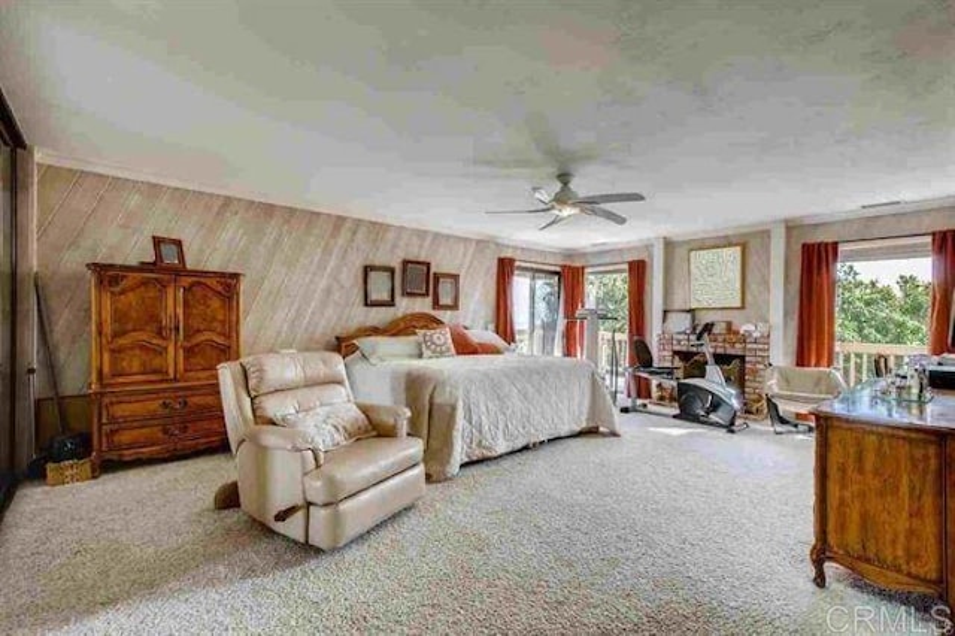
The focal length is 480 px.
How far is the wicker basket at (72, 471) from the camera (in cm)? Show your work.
Edges: (45, 475), (93, 469)
True span ~ 34.4 cm
Span in the image = sqrt((93 - 45)**2 + (475 - 469)**2) = 48 px
Depth = focal length * true span / span in the image = 480 * 34.4 / 48 = 344.0 cm
